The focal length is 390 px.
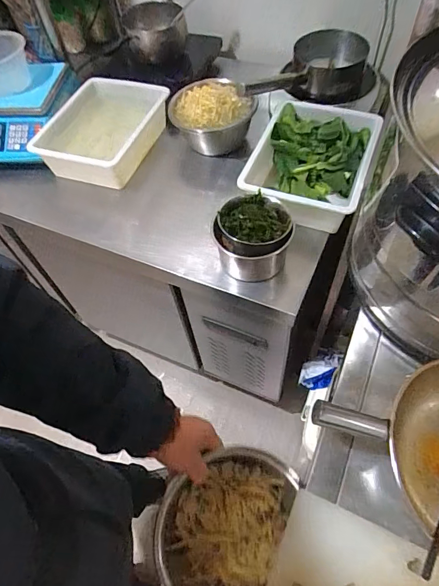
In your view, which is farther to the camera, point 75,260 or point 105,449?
point 75,260

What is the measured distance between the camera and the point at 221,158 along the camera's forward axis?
0.968 metres

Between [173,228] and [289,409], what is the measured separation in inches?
33.30

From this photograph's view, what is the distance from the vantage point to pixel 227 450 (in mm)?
539

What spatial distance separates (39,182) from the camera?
986 mm

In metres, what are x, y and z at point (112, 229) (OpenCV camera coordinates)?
(-0.252, -0.149, 0.915)

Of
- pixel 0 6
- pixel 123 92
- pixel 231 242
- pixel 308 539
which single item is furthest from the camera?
pixel 0 6

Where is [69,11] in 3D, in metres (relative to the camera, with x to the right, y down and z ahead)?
(-0.448, -0.841, 1.165)

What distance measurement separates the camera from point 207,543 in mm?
549

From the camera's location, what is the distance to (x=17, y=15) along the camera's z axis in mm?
1195

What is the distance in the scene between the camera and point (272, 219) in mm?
735

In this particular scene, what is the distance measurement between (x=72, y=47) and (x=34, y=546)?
139.4cm

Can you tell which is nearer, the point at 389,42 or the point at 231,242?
the point at 231,242

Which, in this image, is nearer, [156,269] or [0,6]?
[156,269]

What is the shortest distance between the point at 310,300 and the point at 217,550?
2.399ft

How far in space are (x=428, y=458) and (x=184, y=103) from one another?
867 millimetres

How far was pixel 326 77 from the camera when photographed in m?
0.908

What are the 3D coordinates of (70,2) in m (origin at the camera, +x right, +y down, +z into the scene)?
(-0.434, -0.846, 1.138)

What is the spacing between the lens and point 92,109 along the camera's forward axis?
3.590 feet

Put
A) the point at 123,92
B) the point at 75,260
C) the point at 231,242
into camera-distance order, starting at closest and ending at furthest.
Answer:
the point at 231,242 → the point at 75,260 → the point at 123,92

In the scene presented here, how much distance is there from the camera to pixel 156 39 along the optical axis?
3.241 ft

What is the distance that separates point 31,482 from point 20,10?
1360mm

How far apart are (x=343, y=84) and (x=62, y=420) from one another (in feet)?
3.126
